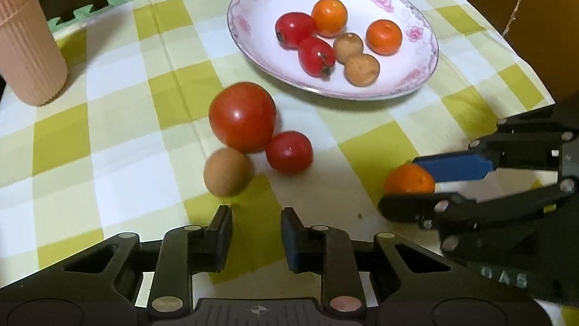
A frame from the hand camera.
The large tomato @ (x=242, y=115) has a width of 0.041 m.
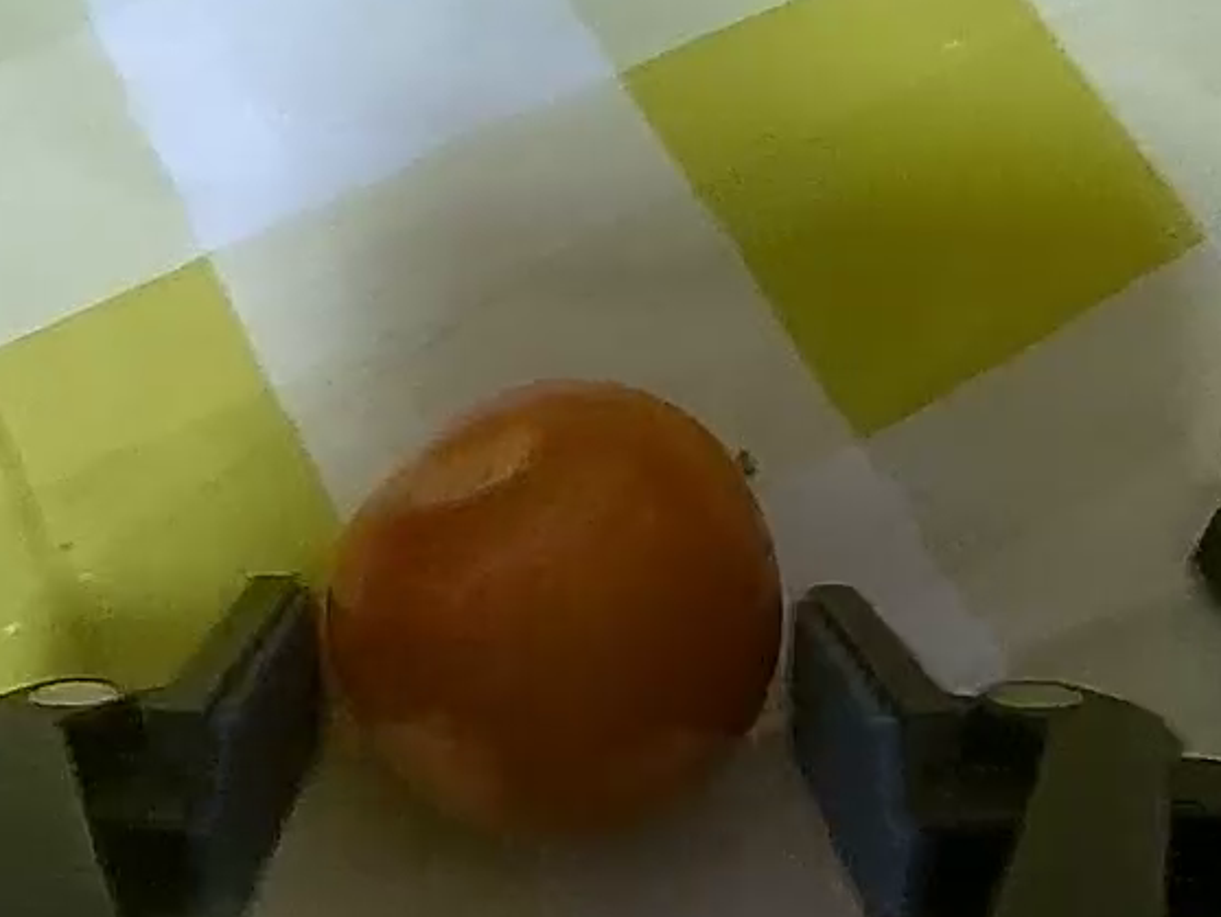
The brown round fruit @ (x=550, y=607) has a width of 0.041 m.
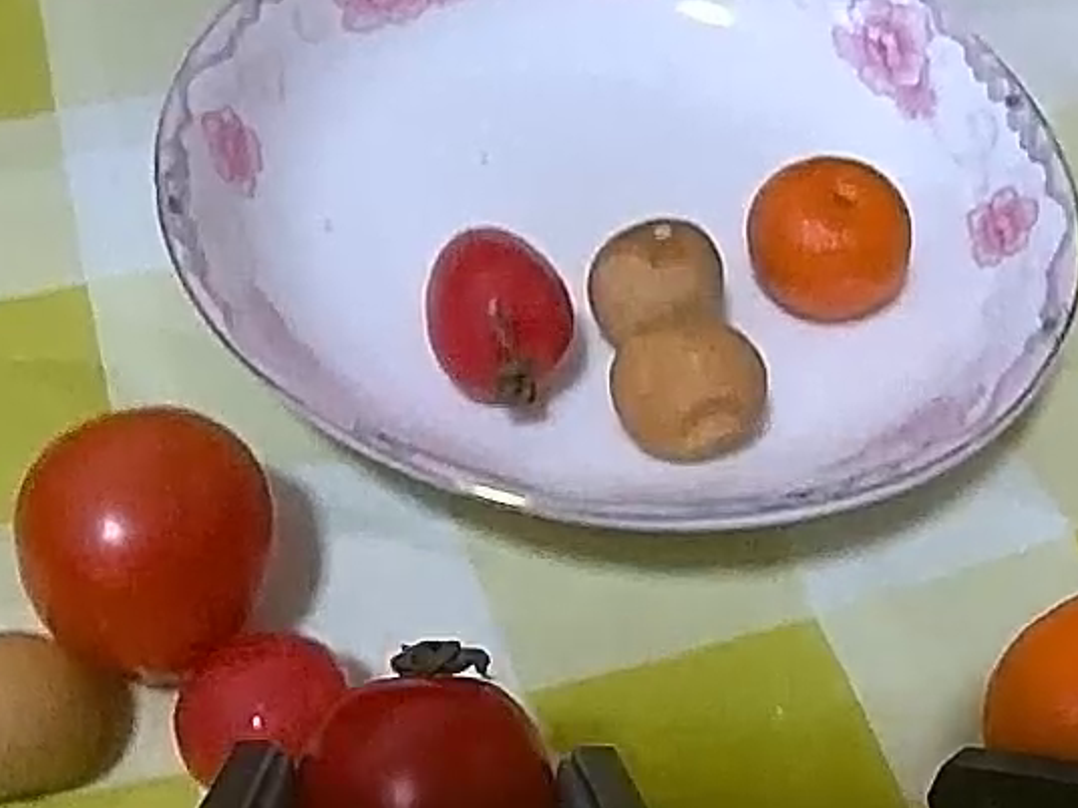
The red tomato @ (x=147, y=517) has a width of 0.040 m.
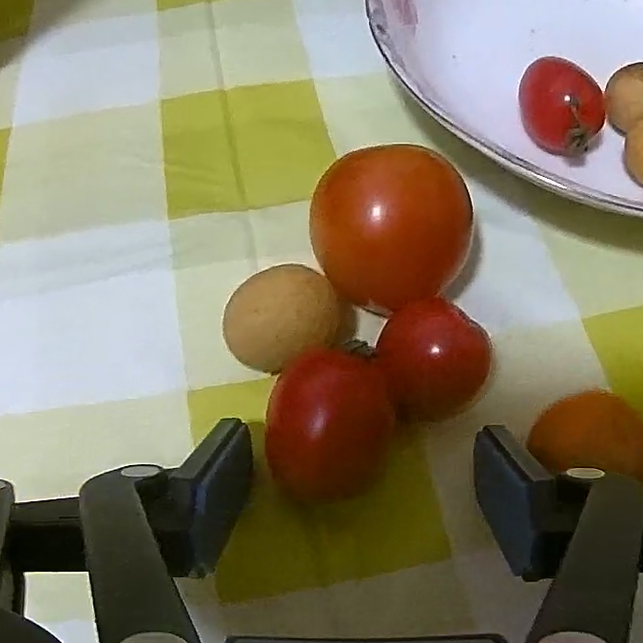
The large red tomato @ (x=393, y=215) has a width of 0.042 m.
